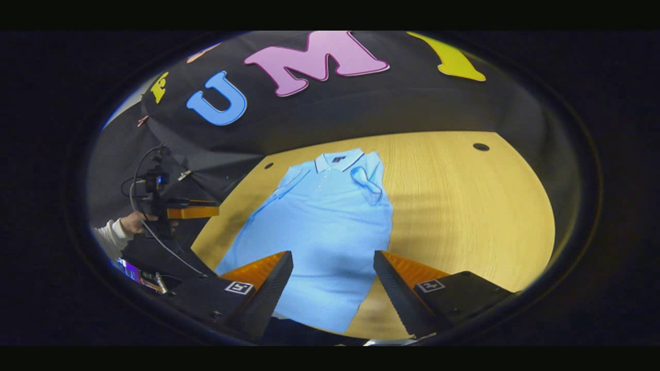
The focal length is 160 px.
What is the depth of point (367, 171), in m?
0.450
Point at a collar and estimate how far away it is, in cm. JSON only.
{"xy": [351, 155], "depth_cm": 53.2}
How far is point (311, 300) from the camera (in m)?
0.245
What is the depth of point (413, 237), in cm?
27.6
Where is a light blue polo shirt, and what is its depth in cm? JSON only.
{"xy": [322, 218], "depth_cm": 40.4}
